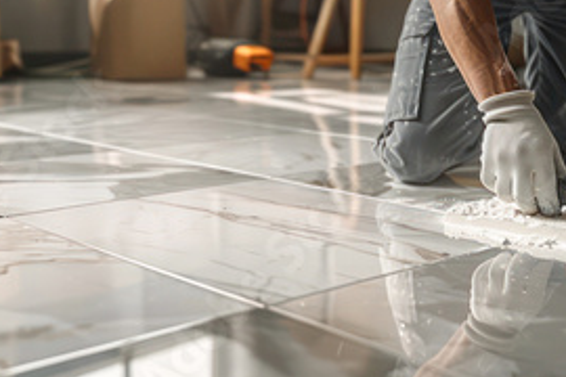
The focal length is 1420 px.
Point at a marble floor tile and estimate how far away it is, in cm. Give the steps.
Location: (258, 235)
Endpoints: (24, 218), (476, 248)
Apparent size = sqrt((476 - 24)**2 + (248 - 218)**2) = 453 px
Real size ~ 67.2 cm
Distance = focal length * real size / apparent size = 1420 * 67.2 / 453 = 210.6 cm
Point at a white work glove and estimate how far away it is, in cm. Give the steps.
Location: (520, 153)
Endpoints: (502, 95), (543, 214)
Apparent size = sqrt((543 - 502)**2 + (214 - 95)**2) = 126 px
Real size ~ 18.5 cm
Distance = focal length * real size / apparent size = 1420 * 18.5 / 126 = 208.5 cm
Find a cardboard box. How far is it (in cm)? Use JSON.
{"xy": [139, 30], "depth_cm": 463.2}
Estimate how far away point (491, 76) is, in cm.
211.0
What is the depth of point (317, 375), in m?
1.614
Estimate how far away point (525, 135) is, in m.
2.058
